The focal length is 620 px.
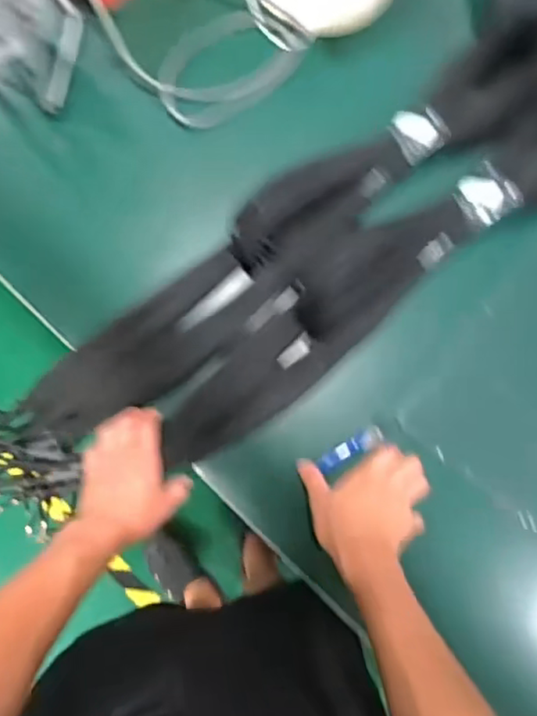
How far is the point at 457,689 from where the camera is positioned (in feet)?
1.606

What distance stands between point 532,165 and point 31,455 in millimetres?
687

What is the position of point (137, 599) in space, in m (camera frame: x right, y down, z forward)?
(-0.299, 0.554, 1.388)

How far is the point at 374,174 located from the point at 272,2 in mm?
267

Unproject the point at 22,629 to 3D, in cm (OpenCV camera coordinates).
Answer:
(-18.3, 20.1, 44.4)

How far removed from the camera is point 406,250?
707mm

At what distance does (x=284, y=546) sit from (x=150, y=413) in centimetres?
22.1

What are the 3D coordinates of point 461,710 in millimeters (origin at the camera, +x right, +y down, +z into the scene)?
(147, 269, 472)

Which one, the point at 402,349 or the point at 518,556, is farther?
the point at 518,556

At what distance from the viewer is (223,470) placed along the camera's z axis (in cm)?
72.6

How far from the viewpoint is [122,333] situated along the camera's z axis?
0.699 meters

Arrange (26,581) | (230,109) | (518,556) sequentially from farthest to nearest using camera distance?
(518,556) → (230,109) → (26,581)

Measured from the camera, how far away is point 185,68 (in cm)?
75.6

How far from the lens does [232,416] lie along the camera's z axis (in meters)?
0.722

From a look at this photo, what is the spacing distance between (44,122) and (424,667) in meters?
0.726

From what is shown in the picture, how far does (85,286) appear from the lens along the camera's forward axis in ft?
2.842

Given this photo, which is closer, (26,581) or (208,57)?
(26,581)

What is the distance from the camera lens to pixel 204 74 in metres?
0.756

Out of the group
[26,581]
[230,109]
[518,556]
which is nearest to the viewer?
[26,581]

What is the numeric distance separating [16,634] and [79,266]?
53.8cm

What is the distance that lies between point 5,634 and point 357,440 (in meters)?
0.434

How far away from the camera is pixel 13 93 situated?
0.752 meters

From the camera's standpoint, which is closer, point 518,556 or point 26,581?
point 26,581
